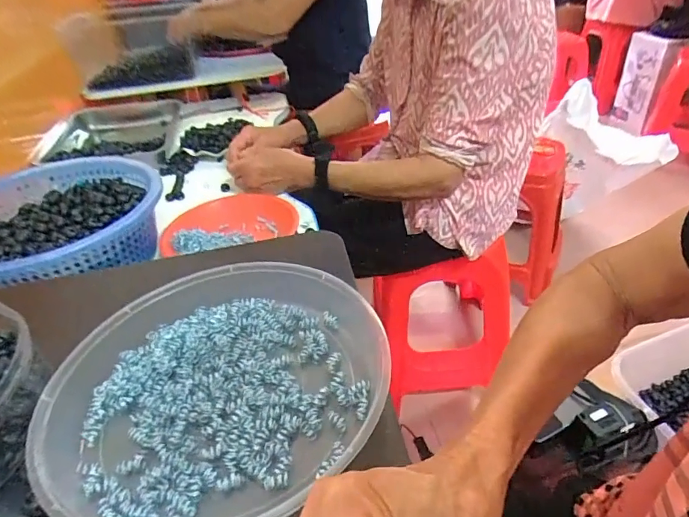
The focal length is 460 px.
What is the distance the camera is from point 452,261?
94.3cm

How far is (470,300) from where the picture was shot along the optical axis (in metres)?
1.56

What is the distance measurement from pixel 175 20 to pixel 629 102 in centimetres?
225.1

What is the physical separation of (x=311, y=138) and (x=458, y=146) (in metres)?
0.35

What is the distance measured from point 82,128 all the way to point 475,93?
94.7cm

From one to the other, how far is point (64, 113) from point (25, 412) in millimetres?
1113

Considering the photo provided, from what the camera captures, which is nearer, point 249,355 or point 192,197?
point 249,355

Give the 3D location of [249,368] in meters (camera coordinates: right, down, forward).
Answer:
(-0.072, 0.085, 0.364)

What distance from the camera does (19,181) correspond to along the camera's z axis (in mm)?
743

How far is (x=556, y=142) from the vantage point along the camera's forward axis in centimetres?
131.6

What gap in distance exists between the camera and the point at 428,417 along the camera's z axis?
1.19 metres

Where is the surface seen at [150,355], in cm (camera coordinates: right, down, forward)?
(-15.3, 7.8, 38.5)

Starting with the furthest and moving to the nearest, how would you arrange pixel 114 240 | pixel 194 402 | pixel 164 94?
pixel 164 94
pixel 114 240
pixel 194 402

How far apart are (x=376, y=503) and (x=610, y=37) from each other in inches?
109.90

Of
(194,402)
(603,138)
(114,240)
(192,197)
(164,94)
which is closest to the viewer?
(194,402)

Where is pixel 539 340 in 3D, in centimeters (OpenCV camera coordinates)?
(13.4, 5.6, 30.7)

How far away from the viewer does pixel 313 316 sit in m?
0.40

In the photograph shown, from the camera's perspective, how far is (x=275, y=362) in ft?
1.20

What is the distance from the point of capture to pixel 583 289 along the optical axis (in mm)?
339

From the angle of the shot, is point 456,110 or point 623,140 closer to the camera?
point 456,110

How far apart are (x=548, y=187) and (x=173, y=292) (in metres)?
1.13

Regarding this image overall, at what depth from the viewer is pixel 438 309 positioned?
1.51 meters

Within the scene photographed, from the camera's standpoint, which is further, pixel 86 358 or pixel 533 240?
pixel 533 240
